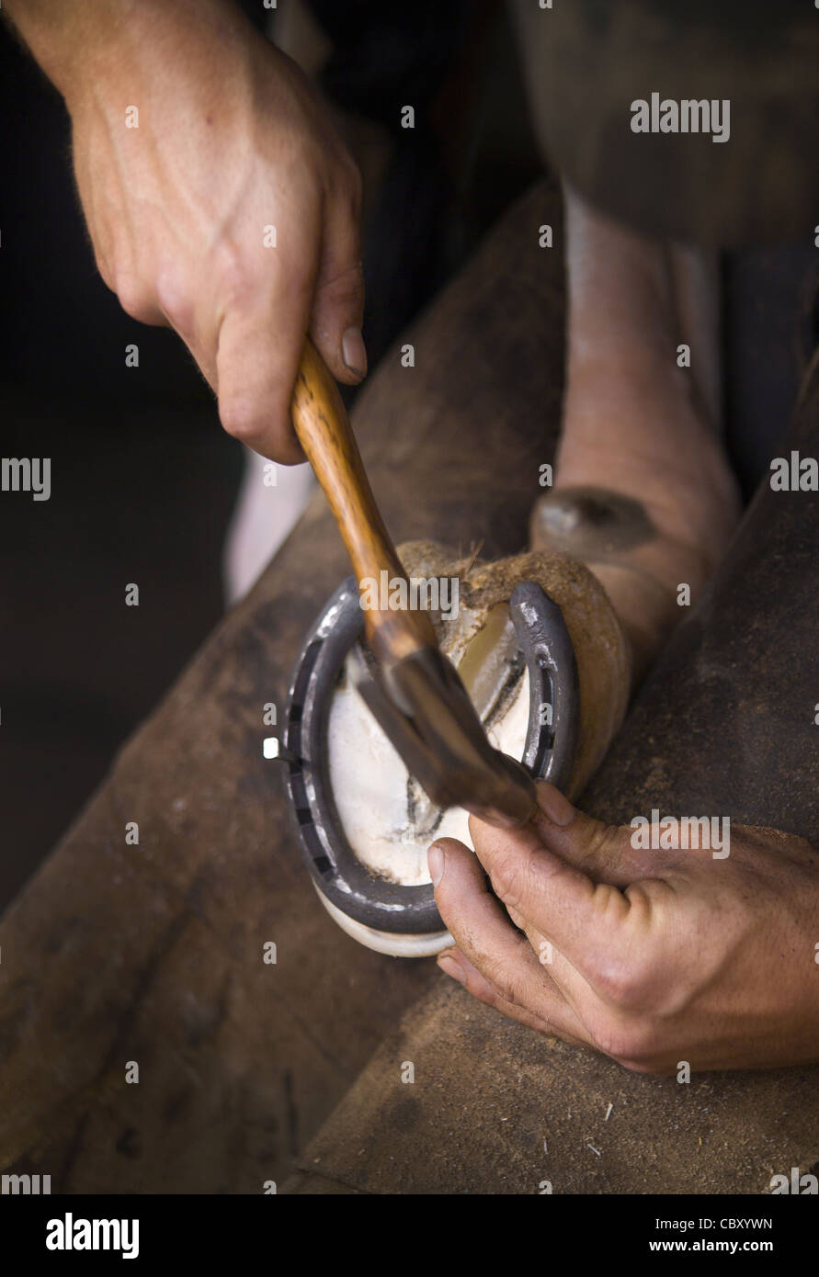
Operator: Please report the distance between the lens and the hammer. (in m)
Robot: 0.658 m.
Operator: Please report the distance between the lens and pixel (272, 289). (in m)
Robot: 0.669 m.
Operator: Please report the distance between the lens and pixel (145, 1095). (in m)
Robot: 0.852 m.
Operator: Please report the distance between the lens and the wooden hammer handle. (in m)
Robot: 0.677 m.
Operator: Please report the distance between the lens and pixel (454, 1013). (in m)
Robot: 0.767 m.
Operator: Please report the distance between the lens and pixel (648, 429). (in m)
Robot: 0.950 m.
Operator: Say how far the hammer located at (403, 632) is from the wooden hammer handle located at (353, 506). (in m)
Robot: 0.058 m.
